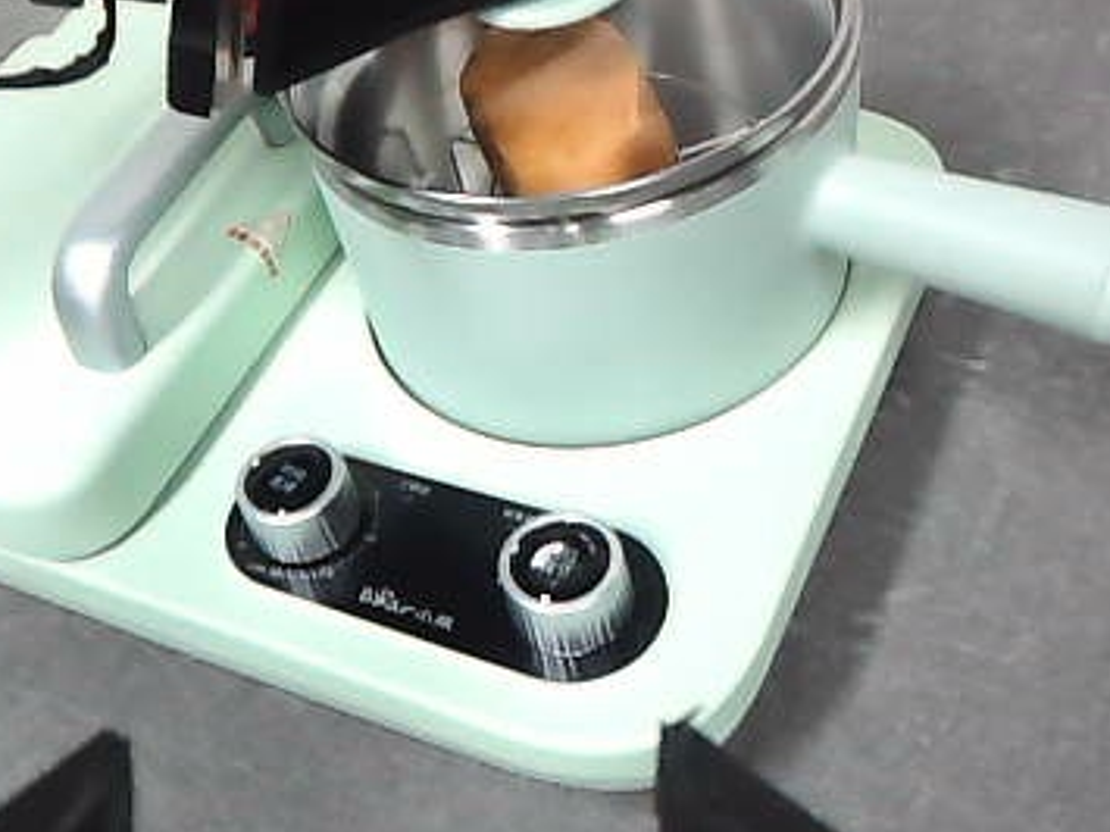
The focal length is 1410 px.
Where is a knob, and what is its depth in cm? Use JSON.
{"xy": [564, 573], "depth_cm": 36.0}
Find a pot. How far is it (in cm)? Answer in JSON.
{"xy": [614, 314], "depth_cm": 36.6}
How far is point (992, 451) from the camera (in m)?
0.44
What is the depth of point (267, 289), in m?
0.45
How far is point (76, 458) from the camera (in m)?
0.41
